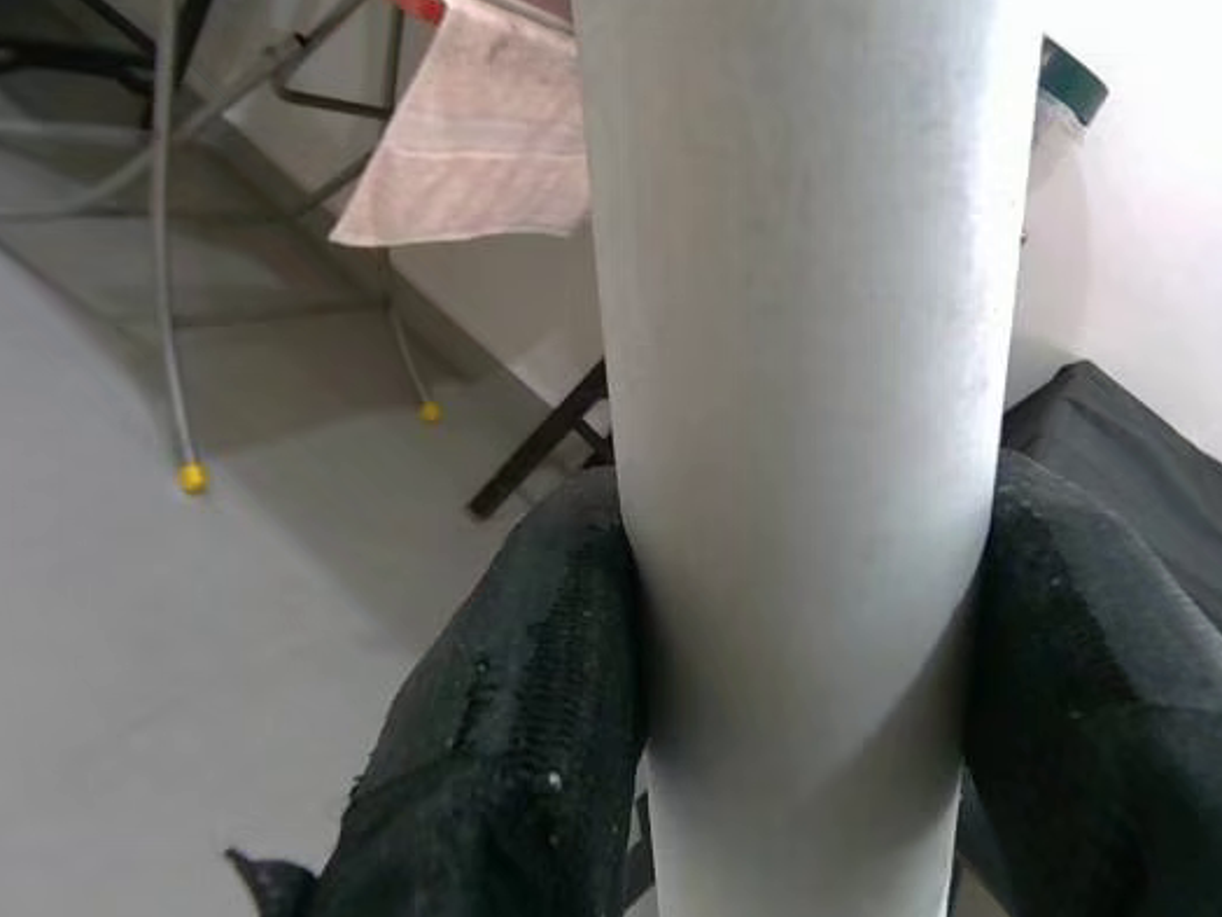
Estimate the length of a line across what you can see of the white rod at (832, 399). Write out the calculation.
Actual span ≈ 2.9 cm
Edge pixels: (613, 403), (1000, 397)
Apparent span = √((1000 − 613)² + (403 − 397)²) = 387 px
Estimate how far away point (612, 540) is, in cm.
7.9
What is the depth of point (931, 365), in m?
0.065
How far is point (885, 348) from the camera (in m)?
0.063
